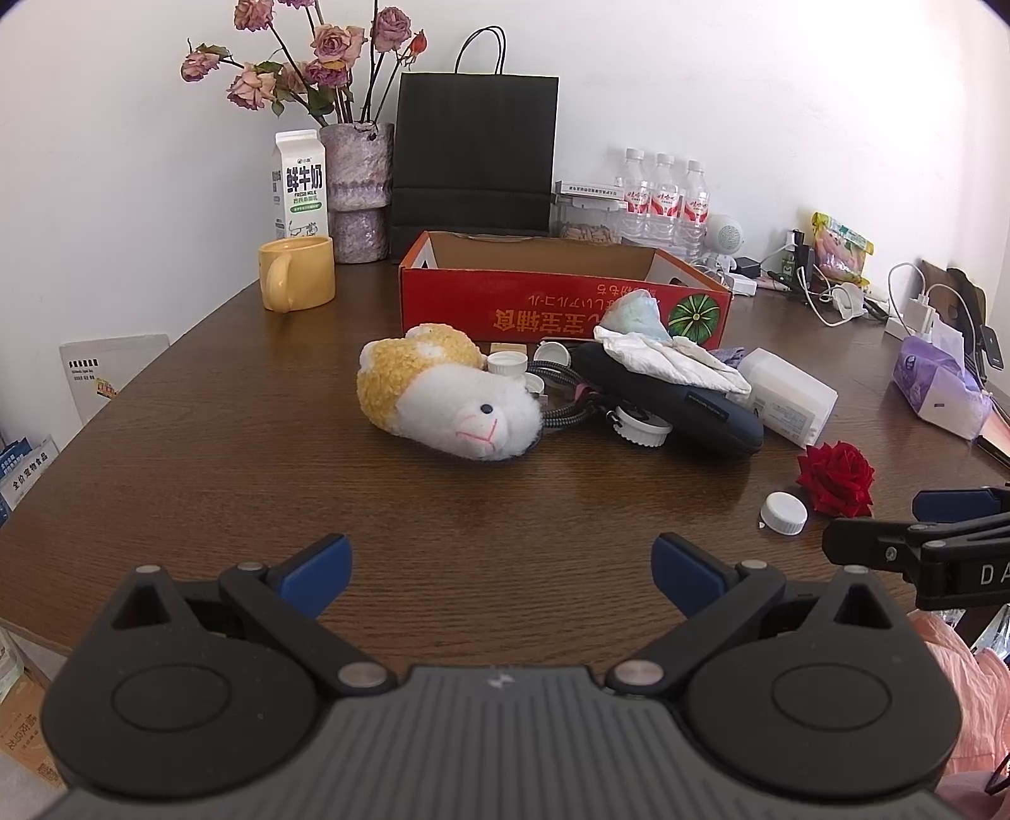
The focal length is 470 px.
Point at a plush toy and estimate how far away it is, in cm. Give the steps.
Position in the image: (426, 388)
Edges: (360, 359), (541, 421)
Size in the image = sqrt((541 - 360)**2 + (421 - 359)**2) = 191 px
True size ~ 11.5 cm
Depth = focal length * true size / size in the image = 470 * 11.5 / 191 = 28.3 cm
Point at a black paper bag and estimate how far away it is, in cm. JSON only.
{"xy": [475, 137], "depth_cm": 63.6}
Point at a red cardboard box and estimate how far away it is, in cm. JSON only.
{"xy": [499, 289], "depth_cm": 41.1}
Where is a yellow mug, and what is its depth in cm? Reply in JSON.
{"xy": [296, 269], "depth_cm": 48.1}
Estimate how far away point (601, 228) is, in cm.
71.9
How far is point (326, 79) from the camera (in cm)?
50.0
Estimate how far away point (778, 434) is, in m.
0.328
